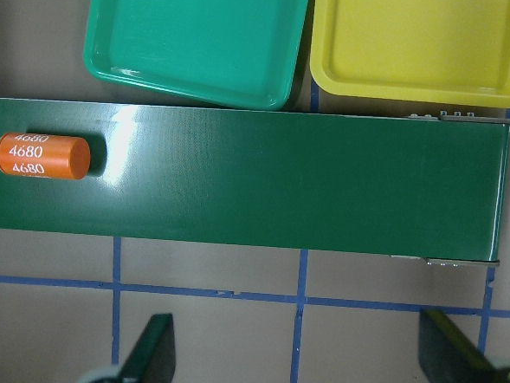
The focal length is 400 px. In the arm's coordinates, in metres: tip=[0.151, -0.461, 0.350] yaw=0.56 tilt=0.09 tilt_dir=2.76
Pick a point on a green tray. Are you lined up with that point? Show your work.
Green tray: pixel (209, 34)
Going straight down, the gripper lands at: (289, 217)
Error right in the picture ≈ -0.095 m
Error up in the picture ≈ 0.220 m
Picture right, in the arm's axes = (cos(yaw), sin(yaw)) = (cos(0.56), sin(0.56)) = (0.847, 0.531)
Picture up, in the arm's axes = (-sin(yaw), cos(yaw)) = (-0.531, 0.847)
Move = error right × picture right + error up × picture up = -0.095 × (0.847, 0.531) + 0.220 × (-0.531, 0.847) = (-0.197, 0.136) m
Goal = tip + move = (0.151, -0.461) + (-0.197, 0.136) = (-0.046, -0.325) m
Distance to move = √((-0.197)² + 0.136²) = 0.239 m
Lined up (within 0.02 m)? 0.239 ≥ 0.02, so no
